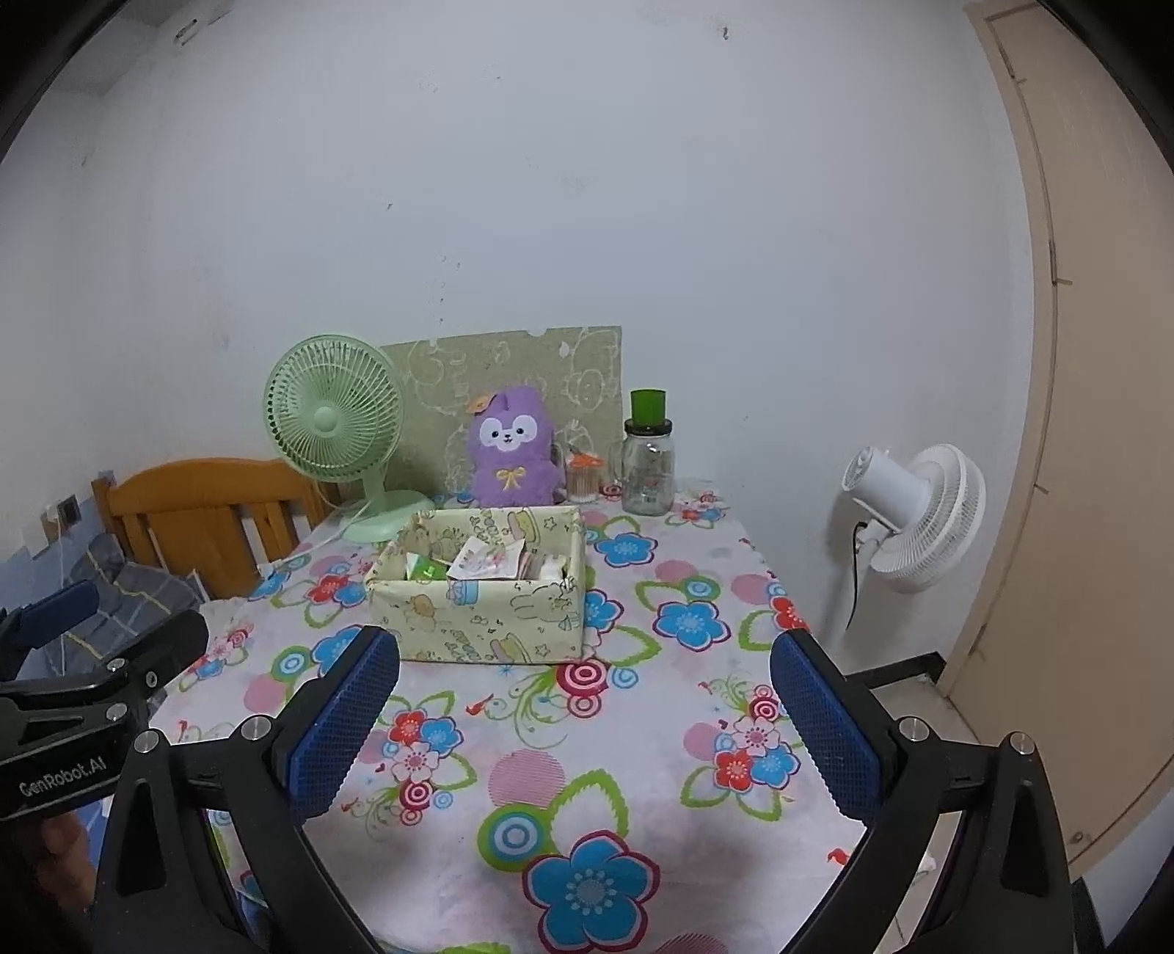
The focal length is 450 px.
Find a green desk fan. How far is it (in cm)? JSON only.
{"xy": [334, 425], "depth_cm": 54.0}
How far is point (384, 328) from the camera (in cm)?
70.3
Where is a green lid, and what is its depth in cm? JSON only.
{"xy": [649, 407], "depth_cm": 64.6}
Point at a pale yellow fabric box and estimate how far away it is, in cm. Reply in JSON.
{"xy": [478, 609], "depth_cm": 37.8}
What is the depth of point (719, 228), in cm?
64.8
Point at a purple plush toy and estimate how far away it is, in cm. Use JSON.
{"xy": [511, 452], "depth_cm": 68.7}
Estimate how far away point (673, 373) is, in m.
0.754
